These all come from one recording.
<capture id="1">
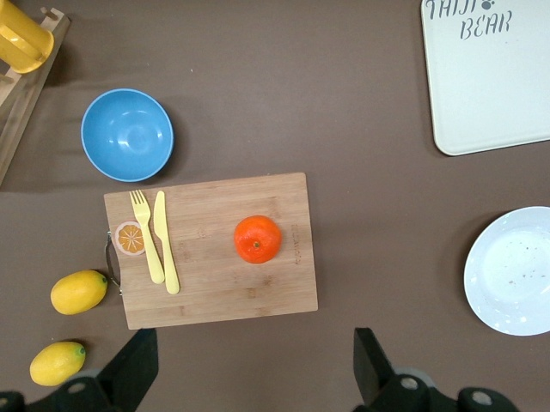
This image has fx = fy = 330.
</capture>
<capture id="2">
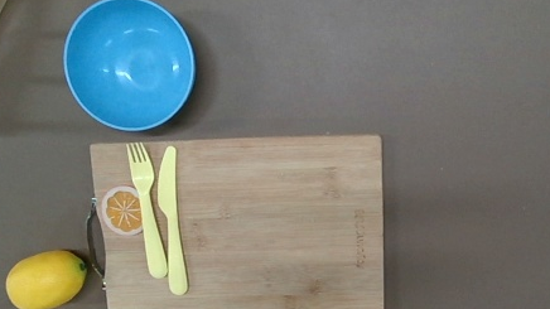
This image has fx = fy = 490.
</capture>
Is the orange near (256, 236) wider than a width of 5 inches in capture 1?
no

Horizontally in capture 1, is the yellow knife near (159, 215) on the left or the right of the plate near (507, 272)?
left

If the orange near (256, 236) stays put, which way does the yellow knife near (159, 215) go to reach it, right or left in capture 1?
right

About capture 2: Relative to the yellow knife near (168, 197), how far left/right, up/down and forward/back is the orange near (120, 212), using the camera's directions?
2.2 inches to the left, 0.7 inches down and 0.1 inches forward

